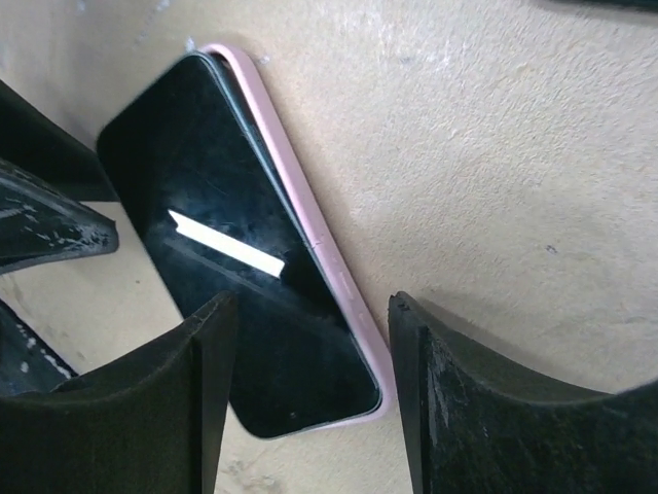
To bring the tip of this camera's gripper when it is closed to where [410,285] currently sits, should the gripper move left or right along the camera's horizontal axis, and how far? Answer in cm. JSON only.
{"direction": "right", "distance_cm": 3.4}

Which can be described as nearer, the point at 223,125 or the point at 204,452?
the point at 204,452

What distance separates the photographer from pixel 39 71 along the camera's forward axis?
231 millimetres

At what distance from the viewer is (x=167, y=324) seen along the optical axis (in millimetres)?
232

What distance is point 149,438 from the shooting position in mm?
69

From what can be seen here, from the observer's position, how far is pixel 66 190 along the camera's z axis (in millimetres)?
201

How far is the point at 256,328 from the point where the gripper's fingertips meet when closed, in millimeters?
37

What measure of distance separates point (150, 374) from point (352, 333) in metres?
0.089

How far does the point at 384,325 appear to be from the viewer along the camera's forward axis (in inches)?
6.52

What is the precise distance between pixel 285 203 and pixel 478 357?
0.288ft

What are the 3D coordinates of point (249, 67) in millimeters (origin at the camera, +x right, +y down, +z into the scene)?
(-29, -65, 162)

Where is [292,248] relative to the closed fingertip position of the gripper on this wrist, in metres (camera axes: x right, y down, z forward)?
(-0.008, -0.017, 0.009)

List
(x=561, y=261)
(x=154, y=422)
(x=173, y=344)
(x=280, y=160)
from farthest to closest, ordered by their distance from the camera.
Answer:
(x=280, y=160) → (x=561, y=261) → (x=173, y=344) → (x=154, y=422)

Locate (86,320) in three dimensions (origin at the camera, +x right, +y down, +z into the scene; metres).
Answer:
(-0.151, 0.046, 0.273)

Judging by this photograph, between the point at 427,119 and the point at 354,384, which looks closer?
the point at 427,119

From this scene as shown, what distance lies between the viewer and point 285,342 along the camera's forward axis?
6.71 inches

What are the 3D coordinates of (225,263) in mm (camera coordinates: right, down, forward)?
(-40, 7, 173)

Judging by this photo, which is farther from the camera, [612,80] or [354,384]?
[354,384]

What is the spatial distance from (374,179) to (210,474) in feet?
0.333

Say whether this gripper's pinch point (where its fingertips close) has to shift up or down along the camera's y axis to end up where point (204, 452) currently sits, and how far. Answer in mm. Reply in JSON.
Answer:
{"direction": "down", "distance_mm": 30}

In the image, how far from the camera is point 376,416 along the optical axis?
0.162 metres

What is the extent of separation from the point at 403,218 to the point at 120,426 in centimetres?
11.2

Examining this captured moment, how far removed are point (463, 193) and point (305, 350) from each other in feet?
0.261

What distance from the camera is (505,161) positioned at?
0.431 ft

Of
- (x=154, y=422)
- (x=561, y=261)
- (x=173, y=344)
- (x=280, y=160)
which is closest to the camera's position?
(x=154, y=422)

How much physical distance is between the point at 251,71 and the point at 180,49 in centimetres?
4.0

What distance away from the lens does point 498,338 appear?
146 millimetres
